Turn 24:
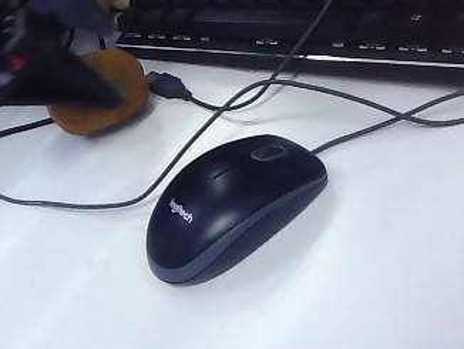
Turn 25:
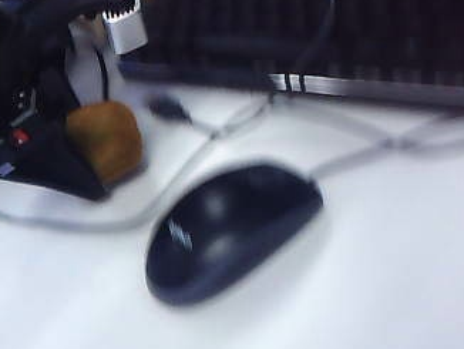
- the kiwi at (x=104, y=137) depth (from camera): 16.0 in
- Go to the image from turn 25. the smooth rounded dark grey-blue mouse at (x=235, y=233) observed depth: 13.4 in
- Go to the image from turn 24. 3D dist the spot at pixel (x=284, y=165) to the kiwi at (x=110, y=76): 5.9 in
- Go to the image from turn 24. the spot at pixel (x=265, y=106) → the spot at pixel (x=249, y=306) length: 5.8 in
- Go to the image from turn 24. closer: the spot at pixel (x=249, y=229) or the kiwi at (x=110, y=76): The spot at pixel (x=249, y=229)
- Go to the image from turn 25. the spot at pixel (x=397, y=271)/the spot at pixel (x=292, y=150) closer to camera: The spot at pixel (x=397, y=271)
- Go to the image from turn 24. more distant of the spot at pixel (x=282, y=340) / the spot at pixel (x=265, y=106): The spot at pixel (x=265, y=106)
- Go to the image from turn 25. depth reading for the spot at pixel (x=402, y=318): 12.6 in
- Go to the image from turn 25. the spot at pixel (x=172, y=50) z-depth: 18.8 in
